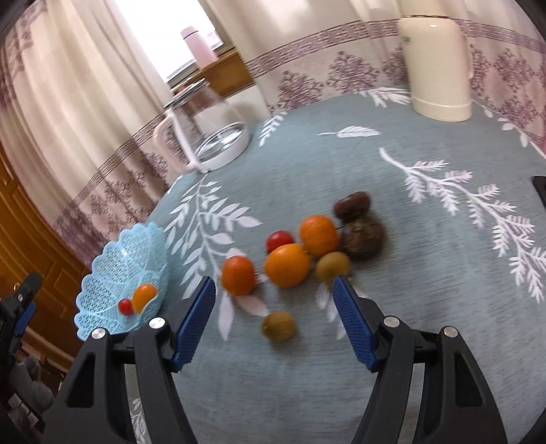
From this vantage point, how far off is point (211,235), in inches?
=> 12.1 inches
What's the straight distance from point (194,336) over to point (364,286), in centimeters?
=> 13.9 centimeters
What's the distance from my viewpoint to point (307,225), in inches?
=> 7.7 inches
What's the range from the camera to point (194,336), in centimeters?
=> 8.0 centimeters
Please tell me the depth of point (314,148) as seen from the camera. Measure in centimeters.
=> 33.4 centimeters
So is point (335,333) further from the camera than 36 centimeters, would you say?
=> no
